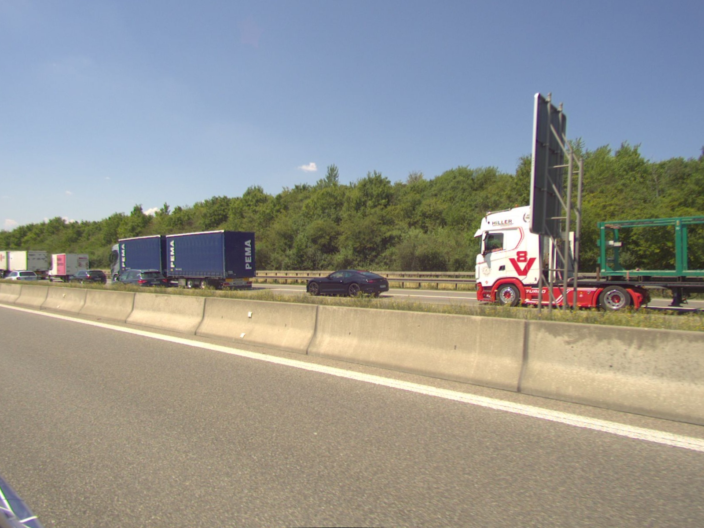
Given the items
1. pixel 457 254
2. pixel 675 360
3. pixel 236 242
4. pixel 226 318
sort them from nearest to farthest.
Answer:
1. pixel 675 360
2. pixel 226 318
3. pixel 236 242
4. pixel 457 254

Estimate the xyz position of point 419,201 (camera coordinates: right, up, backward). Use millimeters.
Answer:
(7654, 6906, -49710)

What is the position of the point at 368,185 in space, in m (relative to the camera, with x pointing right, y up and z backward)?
(2.00, 9.51, -54.42)

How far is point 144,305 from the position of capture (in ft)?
37.4

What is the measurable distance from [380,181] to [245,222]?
2303cm

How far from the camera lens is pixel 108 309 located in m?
12.8

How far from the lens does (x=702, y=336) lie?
4.25 metres

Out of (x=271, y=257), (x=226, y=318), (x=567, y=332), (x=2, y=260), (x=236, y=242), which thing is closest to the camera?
(x=567, y=332)

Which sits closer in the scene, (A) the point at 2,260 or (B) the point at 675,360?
(B) the point at 675,360

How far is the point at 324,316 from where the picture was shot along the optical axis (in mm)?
7321

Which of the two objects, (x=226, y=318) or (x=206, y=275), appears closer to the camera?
(x=226, y=318)

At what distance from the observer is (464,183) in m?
50.0

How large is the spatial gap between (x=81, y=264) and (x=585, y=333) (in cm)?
5487

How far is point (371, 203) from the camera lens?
4987 cm

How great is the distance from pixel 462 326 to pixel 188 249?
1151 inches

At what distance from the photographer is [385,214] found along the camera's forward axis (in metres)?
47.5

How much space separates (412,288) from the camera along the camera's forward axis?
3040 cm

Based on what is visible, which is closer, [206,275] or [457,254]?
[206,275]

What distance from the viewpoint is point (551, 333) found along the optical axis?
16.8ft

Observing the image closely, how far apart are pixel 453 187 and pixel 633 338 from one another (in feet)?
152

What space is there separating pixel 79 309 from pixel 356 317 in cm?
1153

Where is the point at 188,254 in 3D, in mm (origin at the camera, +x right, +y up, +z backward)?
(-11881, 677, -31664)

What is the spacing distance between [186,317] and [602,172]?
41055 millimetres
